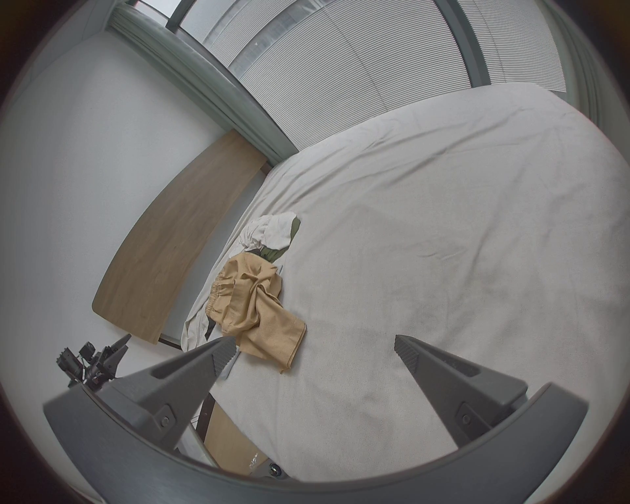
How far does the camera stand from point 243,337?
0.358 m

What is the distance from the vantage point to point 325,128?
1.051 metres

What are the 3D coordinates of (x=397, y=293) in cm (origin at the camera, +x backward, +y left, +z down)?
(-26.4, -14.0, 6.8)

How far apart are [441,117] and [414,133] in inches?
6.00

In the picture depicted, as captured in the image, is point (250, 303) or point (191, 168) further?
point (191, 168)

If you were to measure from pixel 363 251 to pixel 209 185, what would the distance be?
1.059 metres

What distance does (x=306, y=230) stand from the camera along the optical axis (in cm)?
52.3

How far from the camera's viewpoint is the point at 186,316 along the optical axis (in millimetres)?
799

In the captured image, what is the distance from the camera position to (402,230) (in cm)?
32.1

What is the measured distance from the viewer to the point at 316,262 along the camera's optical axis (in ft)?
1.389

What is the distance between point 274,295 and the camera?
1.306ft

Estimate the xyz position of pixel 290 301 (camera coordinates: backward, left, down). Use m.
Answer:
(-0.402, 0.058, 0.118)

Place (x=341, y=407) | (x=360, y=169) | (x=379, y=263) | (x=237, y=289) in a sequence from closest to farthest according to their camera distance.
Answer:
(x=341, y=407) → (x=379, y=263) → (x=237, y=289) → (x=360, y=169)

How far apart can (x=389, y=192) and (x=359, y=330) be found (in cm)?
33.4

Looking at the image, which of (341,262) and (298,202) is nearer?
(341,262)

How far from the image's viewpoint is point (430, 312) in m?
0.215

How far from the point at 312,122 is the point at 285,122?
0.215 meters

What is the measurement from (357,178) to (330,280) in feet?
1.163

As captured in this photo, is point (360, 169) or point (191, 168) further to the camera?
point (191, 168)

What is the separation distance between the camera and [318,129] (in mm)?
1070

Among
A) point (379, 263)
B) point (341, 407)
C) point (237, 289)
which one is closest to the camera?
point (341, 407)

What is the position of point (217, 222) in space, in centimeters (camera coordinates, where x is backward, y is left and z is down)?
(-96.0, 60.2, -18.7)

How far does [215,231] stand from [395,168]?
40.98 inches
